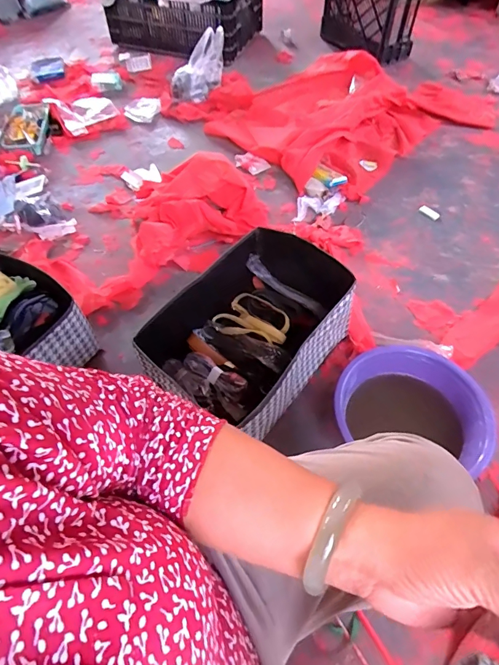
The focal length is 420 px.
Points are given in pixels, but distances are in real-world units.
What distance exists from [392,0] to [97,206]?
4.530 ft

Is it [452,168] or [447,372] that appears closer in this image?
[447,372]

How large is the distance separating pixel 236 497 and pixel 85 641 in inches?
4.74

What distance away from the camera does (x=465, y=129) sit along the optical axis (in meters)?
1.561

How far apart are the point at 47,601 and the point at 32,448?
0.210 ft

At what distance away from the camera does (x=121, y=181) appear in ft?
4.796

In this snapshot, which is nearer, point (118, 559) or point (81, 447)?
point (118, 559)

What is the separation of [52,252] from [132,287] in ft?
1.059

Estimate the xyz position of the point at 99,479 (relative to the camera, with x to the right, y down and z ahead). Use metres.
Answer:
(-0.092, 0.090, 0.258)

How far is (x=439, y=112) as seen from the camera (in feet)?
5.208

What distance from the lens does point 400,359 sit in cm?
87.1

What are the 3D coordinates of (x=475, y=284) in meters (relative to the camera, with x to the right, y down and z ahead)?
(0.595, -0.127, 1.112)

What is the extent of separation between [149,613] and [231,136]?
1531 millimetres

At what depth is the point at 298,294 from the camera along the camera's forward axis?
3.414 feet

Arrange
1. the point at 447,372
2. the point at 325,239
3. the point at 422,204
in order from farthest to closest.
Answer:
the point at 422,204, the point at 325,239, the point at 447,372

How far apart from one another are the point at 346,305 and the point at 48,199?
100.7 centimetres

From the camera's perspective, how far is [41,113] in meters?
1.695

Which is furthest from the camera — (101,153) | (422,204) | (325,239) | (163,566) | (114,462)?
(101,153)

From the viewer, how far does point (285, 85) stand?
1659mm

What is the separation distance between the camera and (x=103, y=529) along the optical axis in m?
0.238

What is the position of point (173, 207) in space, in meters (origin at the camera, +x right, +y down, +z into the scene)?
(-0.213, -0.351, 1.184)

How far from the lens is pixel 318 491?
10.95 inches

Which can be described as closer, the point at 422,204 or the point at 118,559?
the point at 118,559
